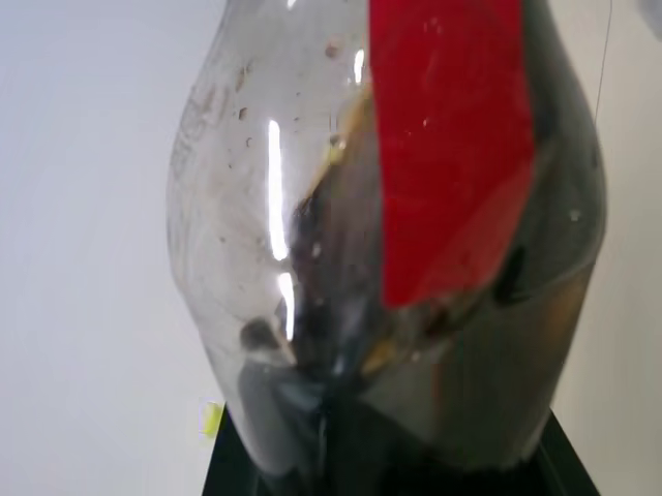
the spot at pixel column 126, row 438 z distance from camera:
19 inches
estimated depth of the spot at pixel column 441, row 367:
3 inches
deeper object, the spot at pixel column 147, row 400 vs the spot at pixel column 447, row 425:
The spot at pixel column 147, row 400
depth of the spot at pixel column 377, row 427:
2 inches
